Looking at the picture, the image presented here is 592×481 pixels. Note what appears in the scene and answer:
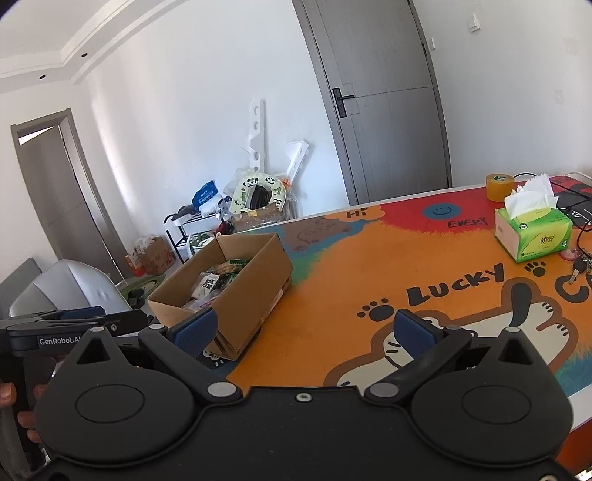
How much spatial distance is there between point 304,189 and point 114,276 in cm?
225.9

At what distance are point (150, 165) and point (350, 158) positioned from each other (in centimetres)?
178.7

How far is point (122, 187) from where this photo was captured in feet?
7.73

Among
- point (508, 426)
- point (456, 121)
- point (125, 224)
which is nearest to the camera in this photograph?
point (508, 426)

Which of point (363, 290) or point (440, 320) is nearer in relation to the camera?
point (440, 320)

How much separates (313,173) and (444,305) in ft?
6.06

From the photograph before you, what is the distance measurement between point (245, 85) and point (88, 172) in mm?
1855

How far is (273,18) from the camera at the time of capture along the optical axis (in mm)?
1524

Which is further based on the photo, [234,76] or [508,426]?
[234,76]

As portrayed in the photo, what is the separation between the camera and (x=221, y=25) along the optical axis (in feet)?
5.15

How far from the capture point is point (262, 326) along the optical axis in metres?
0.42

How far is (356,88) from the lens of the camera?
1736 millimetres

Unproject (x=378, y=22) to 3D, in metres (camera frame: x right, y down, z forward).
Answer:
(0.530, -1.588, 1.455)

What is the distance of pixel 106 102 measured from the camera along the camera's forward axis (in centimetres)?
192.0

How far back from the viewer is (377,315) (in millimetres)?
373

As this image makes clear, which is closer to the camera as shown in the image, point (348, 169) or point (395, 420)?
point (395, 420)

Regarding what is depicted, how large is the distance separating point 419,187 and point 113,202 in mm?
2920

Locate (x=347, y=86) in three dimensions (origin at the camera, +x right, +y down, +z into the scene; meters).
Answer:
(0.313, -1.128, 1.736)

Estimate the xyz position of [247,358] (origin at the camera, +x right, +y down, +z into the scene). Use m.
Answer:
(-0.080, 0.163, 0.365)

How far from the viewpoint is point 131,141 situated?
210.7 centimetres

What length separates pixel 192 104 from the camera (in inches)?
75.16

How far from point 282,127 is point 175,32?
130.6 centimetres

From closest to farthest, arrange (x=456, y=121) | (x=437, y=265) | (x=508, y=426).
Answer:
1. (x=508, y=426)
2. (x=437, y=265)
3. (x=456, y=121)
